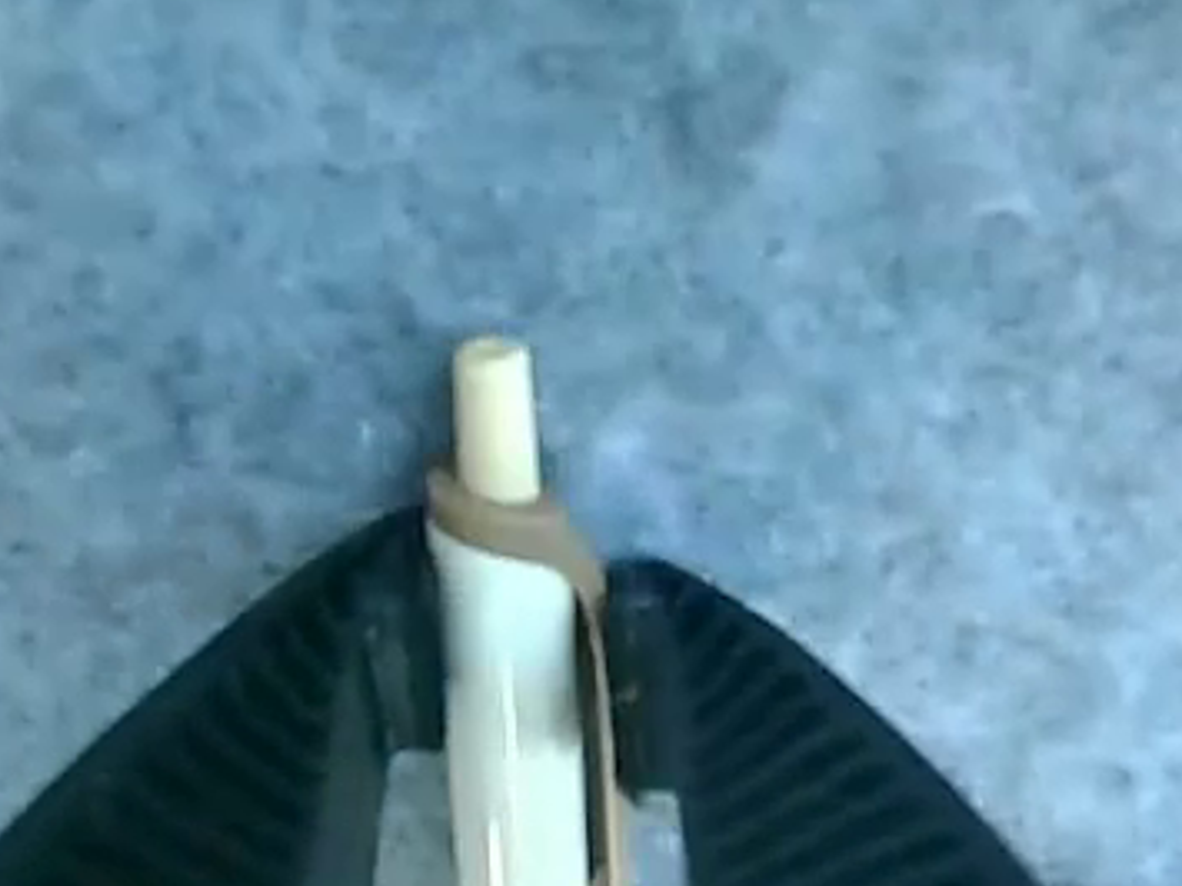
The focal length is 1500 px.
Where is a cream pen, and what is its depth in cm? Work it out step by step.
Position in the image: (514, 827)
Edges: (449, 721), (608, 708)
Apparent size = sqrt((608 - 449)**2 + (721 - 708)**2) = 160 px
Real size ~ 1.2 cm
Depth = focal length * real size / apparent size = 1500 * 1.2 / 160 = 11.2 cm
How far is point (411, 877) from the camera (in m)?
0.12
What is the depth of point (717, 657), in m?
0.10
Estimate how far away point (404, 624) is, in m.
0.11
